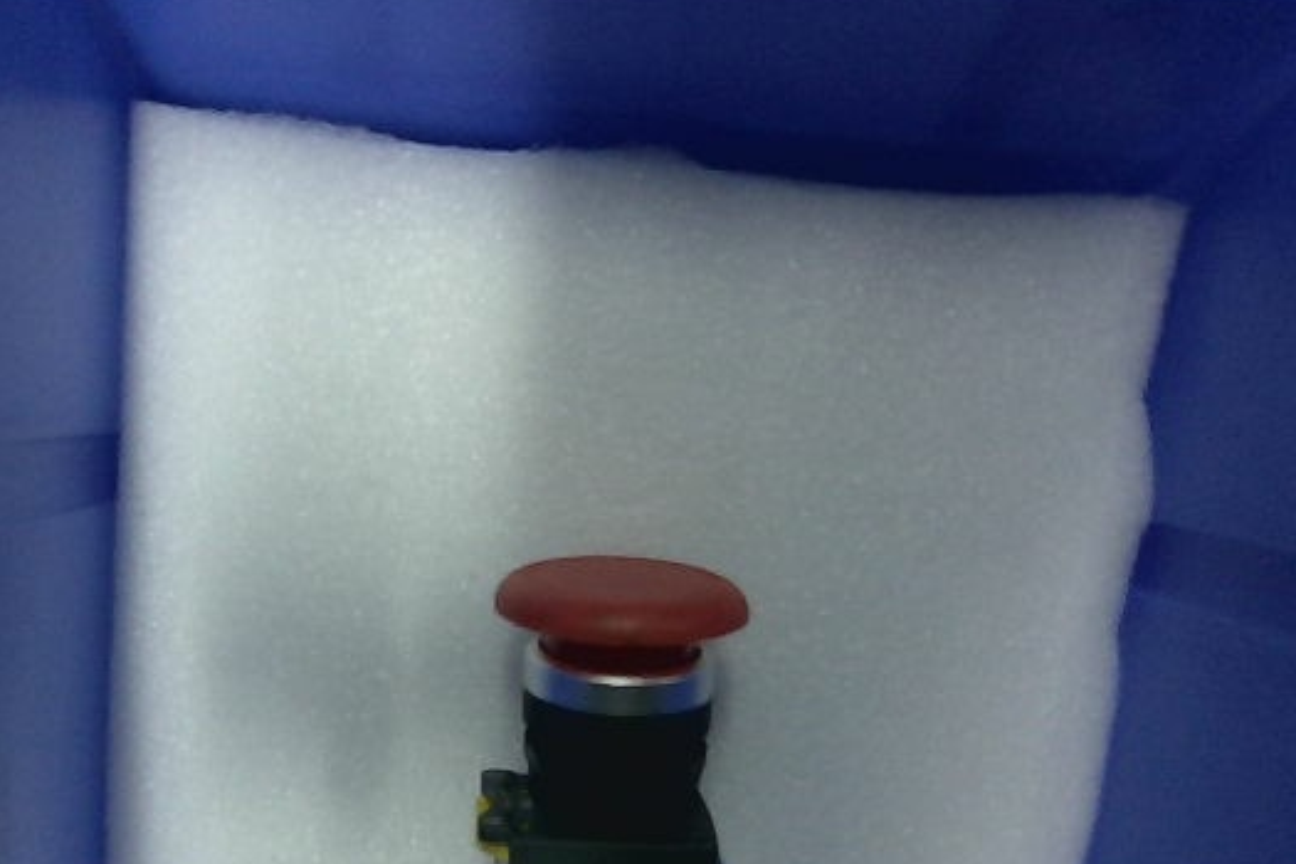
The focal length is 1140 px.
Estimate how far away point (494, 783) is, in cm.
19.0
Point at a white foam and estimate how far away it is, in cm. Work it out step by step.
Position in the image: (428, 371)
Endpoints: (118, 628), (1106, 721)
Apparent span = sqrt((1106 - 118)**2 + (721 - 628)**2) = 992 px
True span ~ 17.1 cm
Distance = focal length * true span / apparent span = 1140 * 17.1 / 992 = 19.7 cm
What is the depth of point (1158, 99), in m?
0.167
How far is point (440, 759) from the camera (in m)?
0.202
